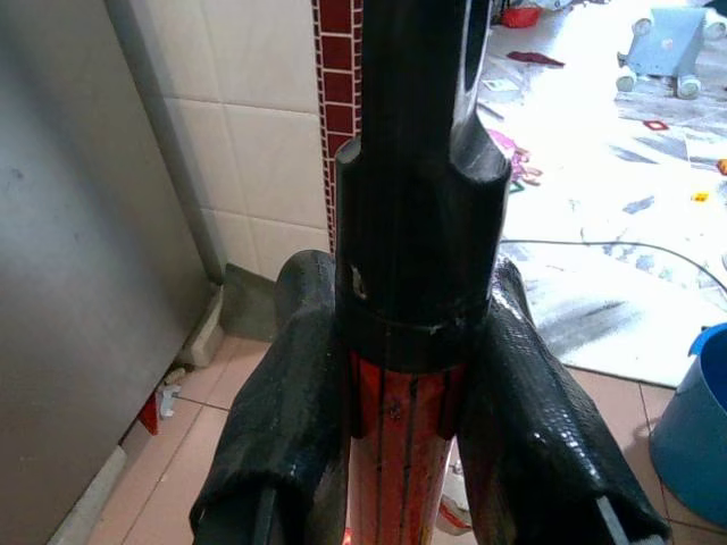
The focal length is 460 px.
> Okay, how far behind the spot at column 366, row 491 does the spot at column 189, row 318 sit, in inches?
Estimated 32.6 in.
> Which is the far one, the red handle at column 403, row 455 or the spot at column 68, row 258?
That's the spot at column 68, row 258.
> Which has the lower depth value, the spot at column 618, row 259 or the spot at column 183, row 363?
Closer: the spot at column 183, row 363
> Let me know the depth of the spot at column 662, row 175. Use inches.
59.1 in.
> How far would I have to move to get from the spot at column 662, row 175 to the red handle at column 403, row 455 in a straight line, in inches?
Estimated: 68.5 in.
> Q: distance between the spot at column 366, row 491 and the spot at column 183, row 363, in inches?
Around 37.6 in, point to point.
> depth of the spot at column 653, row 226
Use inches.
The spot at column 653, row 226 sits about 51.4 in away.
